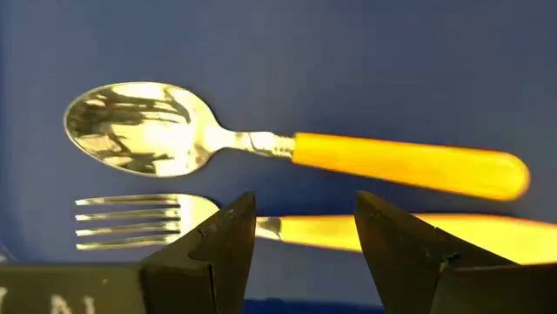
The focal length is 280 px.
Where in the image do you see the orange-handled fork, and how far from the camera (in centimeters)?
(157,216), 14.1 centimeters

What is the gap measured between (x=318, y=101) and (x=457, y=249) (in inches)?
3.32

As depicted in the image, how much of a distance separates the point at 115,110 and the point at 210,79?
0.051 metres

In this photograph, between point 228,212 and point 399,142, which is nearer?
point 228,212

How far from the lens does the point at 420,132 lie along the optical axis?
0.126m

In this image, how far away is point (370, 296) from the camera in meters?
0.133

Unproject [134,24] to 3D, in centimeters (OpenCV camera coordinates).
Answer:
(-7.1, -6.6, 13.6)

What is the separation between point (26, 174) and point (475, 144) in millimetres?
223

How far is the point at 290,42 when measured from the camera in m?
0.129

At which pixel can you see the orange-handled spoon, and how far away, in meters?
[287, 143], 0.131 meters

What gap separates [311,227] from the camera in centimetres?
12.7

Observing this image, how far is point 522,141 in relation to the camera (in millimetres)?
121

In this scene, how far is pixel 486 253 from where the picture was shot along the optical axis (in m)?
0.062

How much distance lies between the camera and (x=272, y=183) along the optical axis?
0.441 ft

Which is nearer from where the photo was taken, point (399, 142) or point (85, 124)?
point (399, 142)

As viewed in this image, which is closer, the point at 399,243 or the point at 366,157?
the point at 399,243

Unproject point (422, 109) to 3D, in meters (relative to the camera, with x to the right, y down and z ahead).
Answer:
(0.063, -0.022, 0.125)

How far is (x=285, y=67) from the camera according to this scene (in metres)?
0.130

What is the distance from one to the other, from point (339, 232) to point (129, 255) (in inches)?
4.25
